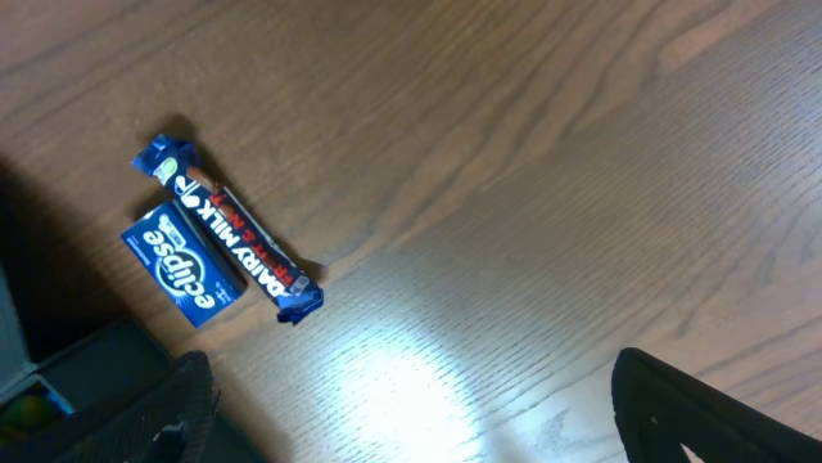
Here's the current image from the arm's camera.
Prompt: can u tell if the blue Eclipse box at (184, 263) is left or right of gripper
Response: Left

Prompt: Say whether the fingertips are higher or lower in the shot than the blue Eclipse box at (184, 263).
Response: Lower

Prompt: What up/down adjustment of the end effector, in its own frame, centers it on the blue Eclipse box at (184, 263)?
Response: Down: 5.9 centimetres

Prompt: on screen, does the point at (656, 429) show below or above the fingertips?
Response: Below

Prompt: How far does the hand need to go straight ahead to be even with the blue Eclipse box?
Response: Around 16.1 centimetres

